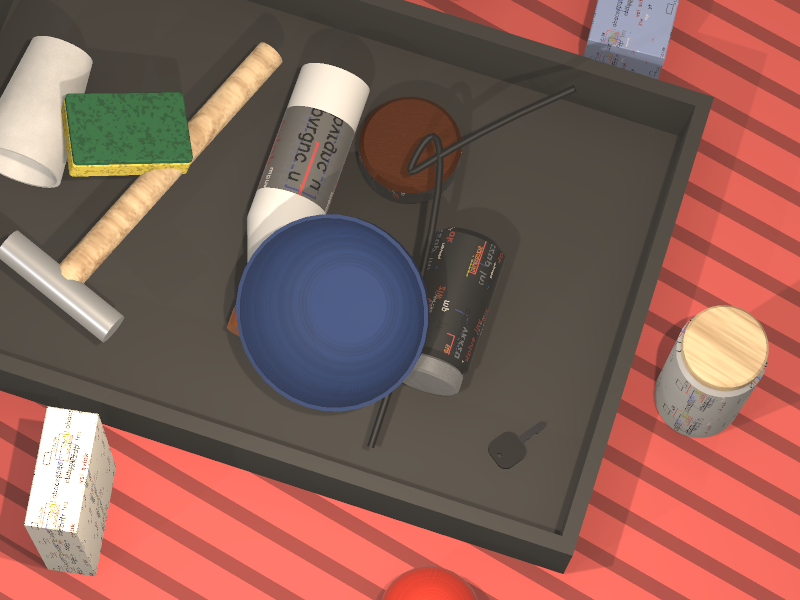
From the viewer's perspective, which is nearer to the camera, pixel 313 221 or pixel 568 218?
pixel 313 221

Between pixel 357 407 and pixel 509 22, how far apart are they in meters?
0.392

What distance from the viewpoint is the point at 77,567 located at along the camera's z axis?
193.9 cm

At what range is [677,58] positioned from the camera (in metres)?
2.115

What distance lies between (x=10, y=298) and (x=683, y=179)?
55.6 centimetres

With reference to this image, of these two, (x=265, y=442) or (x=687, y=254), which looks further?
(x=687, y=254)

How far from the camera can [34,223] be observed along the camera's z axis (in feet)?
6.723

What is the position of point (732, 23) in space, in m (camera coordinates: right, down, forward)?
(0.285, -0.237, 2.126)

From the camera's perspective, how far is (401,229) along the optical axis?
81.03 inches

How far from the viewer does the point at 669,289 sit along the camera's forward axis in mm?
2054

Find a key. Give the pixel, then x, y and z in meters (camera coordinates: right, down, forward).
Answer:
[511, 446], at (0.090, 0.118, 2.003)

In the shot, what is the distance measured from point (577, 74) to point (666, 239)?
0.529 ft

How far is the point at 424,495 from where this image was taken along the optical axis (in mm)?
1919

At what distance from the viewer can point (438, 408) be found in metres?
2.014

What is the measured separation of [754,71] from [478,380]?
0.364m

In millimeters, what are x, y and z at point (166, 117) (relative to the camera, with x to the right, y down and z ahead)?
(-189, -148, 2009)

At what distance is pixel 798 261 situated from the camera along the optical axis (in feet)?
6.774
